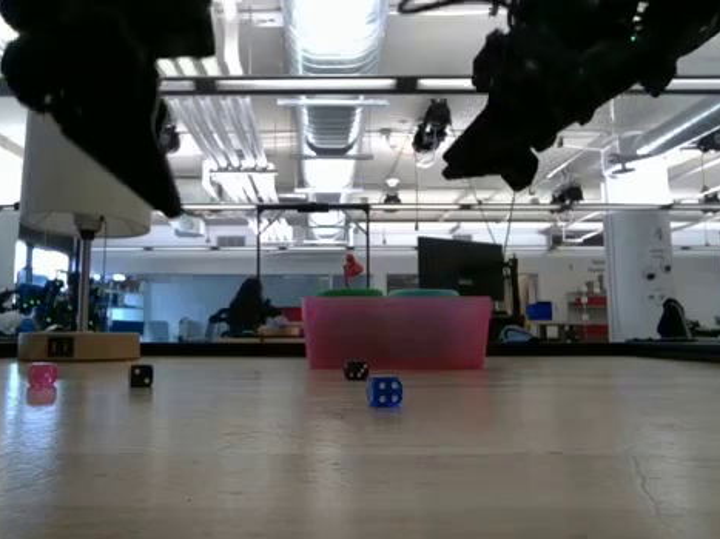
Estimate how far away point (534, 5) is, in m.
0.48
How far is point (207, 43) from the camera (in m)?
0.33
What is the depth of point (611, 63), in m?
0.44
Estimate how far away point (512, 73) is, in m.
0.47
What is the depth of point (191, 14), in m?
0.30
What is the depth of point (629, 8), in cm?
44.7
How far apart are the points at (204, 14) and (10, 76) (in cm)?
12.3
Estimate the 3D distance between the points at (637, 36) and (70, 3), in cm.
45.6
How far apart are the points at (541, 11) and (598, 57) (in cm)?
7.7
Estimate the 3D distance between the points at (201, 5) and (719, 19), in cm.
44.9
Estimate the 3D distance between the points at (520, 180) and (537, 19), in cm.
15.4
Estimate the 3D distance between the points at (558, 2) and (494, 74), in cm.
8.4
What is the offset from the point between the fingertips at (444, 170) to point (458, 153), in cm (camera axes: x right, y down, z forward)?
0.7, -1.1, -2.0
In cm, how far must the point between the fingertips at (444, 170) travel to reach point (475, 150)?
3.6
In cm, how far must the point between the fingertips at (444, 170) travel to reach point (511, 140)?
6.3
